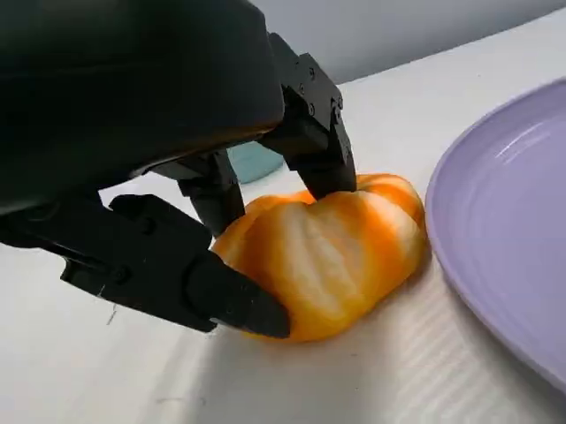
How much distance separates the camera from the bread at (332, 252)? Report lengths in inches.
5.2in
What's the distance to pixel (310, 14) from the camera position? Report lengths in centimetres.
37.4cm
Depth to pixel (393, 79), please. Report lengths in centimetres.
36.3cm
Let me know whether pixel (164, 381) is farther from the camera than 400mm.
no
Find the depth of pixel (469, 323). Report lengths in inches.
4.9in
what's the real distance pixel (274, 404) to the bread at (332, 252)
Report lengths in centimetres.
6.1cm
